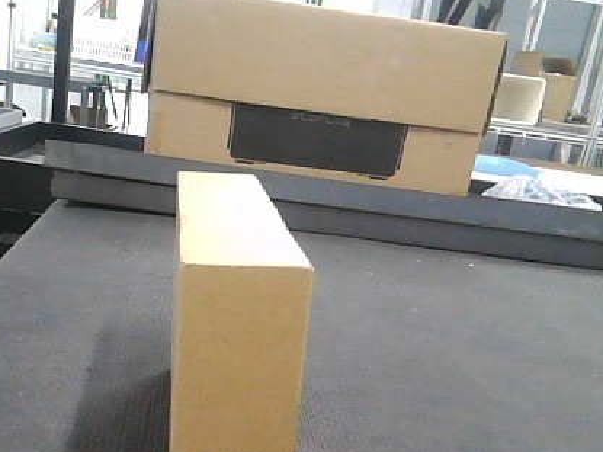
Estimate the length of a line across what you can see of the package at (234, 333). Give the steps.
Physical size ~ 5.6 cm
Edge pixels: (173, 331), (307, 336)
Apparent size = sqrt((307 - 173)**2 + (336 - 331)**2) = 134 px
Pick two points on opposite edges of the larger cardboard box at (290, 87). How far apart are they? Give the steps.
Physical size ~ 47.8 cm
Edge pixels: (146, 68), (490, 114)
Apparent size = sqrt((490 - 146)**2 + (114 - 68)**2) = 347 px
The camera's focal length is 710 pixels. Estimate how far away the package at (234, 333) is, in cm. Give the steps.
Depth = focal length * physical size / apparent size = 710 * 5.6 / 134 = 29.7 cm
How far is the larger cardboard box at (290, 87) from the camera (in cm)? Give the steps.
Depth = focal length * physical size / apparent size = 710 * 47.8 / 347 = 97.8 cm
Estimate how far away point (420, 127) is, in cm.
100.0
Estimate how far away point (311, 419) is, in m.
0.491
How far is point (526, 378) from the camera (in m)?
0.611
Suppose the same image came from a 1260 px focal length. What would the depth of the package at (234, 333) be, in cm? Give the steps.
Depth = focal length * physical size / apparent size = 1260 * 5.6 / 134 = 52.7 cm
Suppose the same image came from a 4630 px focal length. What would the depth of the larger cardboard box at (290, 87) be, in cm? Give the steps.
Depth = focal length * physical size / apparent size = 4630 * 47.8 / 347 = 637.8 cm
